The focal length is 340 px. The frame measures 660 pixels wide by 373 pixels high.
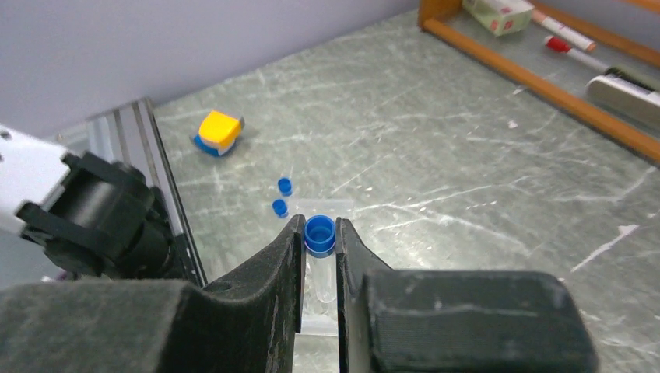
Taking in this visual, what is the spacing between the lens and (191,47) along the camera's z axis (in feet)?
1.689

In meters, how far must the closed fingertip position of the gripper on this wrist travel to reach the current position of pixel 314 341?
0.213

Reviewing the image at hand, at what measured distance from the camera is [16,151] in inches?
9.20

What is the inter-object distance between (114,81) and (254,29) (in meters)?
0.226

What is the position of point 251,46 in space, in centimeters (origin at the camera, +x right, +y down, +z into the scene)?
(-14.0, -23.1, 55.8)

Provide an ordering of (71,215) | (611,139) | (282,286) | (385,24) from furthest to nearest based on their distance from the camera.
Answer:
(385,24)
(611,139)
(71,215)
(282,286)

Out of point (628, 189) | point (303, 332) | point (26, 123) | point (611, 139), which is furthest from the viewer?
point (26, 123)

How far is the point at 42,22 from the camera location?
1.359ft

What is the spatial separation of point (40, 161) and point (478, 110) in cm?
48.5

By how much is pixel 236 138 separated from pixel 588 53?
54.7 centimetres

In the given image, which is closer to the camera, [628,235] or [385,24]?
[628,235]

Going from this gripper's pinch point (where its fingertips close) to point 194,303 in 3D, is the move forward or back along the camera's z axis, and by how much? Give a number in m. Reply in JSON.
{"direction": "back", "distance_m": 0.111}

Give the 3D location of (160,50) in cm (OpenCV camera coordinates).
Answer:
(-26.2, -20.0, 50.0)

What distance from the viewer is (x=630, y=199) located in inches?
14.95

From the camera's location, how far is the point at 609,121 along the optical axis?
1.374 feet

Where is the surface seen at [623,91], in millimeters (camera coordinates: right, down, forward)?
(359, -117, 416)

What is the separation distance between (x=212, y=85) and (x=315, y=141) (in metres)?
0.237

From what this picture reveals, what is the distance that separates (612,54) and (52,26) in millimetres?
779

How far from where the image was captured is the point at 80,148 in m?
0.490

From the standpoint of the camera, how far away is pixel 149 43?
0.485 m

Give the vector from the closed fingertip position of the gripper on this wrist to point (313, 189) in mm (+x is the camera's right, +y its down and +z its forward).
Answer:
(-23, -13, 270)

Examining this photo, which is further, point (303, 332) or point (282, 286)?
point (303, 332)

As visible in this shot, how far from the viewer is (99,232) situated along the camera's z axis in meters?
0.253

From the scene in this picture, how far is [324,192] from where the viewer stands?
1.364ft

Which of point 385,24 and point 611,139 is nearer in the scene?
point 611,139

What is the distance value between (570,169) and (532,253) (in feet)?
0.437

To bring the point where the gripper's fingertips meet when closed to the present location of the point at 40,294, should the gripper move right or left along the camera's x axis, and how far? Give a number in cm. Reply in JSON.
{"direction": "left", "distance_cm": 2.4}
